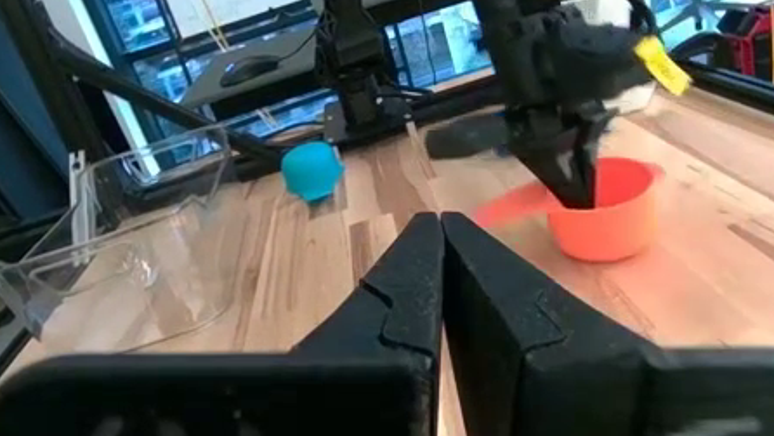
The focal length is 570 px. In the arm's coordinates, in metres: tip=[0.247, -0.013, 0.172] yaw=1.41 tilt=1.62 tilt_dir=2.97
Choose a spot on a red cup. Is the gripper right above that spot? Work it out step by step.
Red cup: at (601, 233)
Where the gripper would land: below the image
Offset right in the image ≈ 0.095 m
Offset up in the image ≈ 0.245 m
Image right, in the arm's axes = (cos(yaw), sin(yaw)) = (cos(1.41), sin(1.41)) = (0.160, 0.987)
Image up, in the arm's axes = (-sin(yaw), cos(yaw)) = (-0.987, 0.160)
Move = offset right × image right + offset up × image up = 0.095 × (0.160, 0.987) + 0.245 × (-0.987, 0.160) = (-0.227, 0.133) m
New position = tip + move = (0.247, -0.013) + (-0.227, 0.133) = (0.020, 0.120) m
Distance to move = √((-0.227)² + 0.133²) = 0.263 m
Lined up (within 0.02 m)? 0.263 ≥ 0.02, so no
